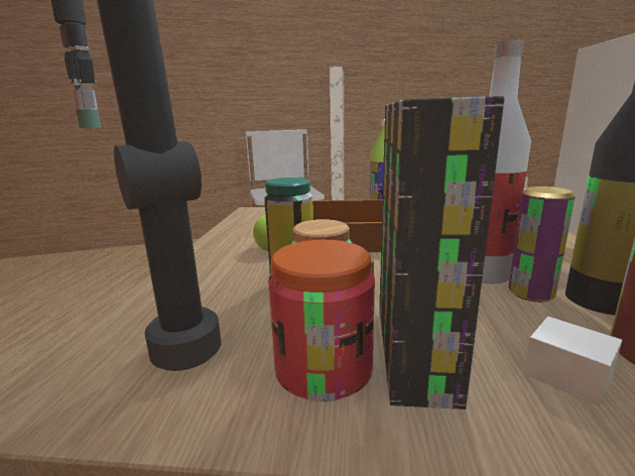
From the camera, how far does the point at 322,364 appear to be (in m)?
0.286

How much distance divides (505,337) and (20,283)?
280.4 cm

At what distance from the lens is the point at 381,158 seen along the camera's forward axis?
0.782m

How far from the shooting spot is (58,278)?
2356 millimetres

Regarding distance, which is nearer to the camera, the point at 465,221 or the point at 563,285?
the point at 465,221

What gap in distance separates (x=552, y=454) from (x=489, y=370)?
88 millimetres

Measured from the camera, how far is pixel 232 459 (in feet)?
0.836

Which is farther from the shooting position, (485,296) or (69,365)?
(485,296)

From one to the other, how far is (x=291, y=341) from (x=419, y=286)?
10.7 cm

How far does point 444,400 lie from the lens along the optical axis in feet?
0.952

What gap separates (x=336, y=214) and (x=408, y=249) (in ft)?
1.765

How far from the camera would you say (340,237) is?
40.1 cm

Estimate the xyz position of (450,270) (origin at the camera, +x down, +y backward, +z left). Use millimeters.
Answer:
(22, -256, -92)

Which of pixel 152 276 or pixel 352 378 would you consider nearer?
pixel 352 378

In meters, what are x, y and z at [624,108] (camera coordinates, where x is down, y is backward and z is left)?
(-0.135, -0.385, -0.319)

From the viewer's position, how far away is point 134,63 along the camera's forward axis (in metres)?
0.281

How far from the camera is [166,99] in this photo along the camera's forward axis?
30.1 cm
